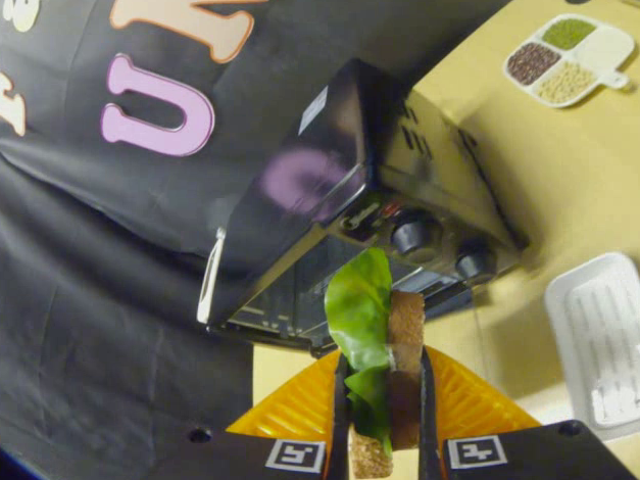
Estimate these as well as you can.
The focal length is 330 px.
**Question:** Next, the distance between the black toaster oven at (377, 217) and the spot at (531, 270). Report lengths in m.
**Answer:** 0.181

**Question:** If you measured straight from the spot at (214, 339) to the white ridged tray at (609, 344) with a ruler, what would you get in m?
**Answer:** 1.013

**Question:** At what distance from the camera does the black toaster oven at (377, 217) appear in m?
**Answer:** 0.208

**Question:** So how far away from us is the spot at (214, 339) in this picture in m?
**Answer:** 0.981

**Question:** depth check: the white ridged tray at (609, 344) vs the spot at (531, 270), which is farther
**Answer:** spot at (531, 270)

